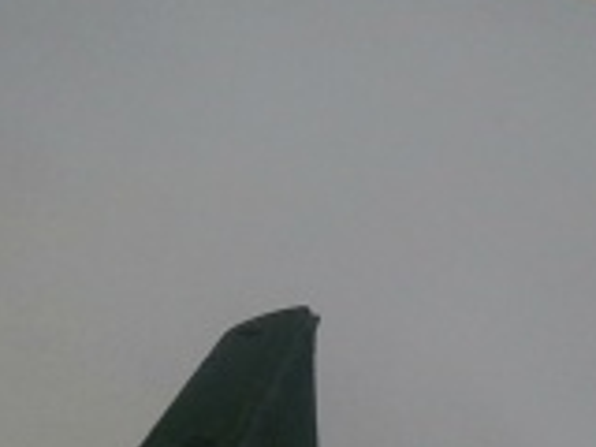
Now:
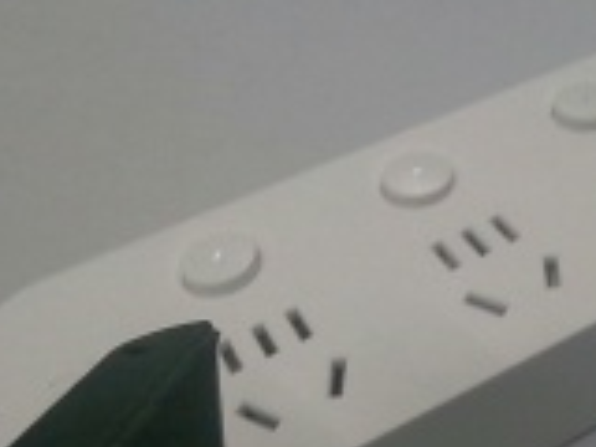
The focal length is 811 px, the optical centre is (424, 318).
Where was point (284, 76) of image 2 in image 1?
hidden
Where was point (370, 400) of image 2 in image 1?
out of view
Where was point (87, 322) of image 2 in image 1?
out of view
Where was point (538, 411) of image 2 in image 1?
out of view
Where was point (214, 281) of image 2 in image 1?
out of view
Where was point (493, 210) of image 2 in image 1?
out of view
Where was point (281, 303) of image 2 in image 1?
out of view
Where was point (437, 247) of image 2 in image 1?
out of view
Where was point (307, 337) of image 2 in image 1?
out of view
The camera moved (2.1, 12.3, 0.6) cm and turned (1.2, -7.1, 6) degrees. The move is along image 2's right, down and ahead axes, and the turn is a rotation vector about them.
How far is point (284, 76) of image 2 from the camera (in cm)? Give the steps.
Match in image 1: hidden, so can't triangulate
Estimated depth ≈ 24.8 cm
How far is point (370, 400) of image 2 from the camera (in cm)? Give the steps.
Match in image 1: out of view, so can't triangulate
Estimated depth ≈ 12.4 cm
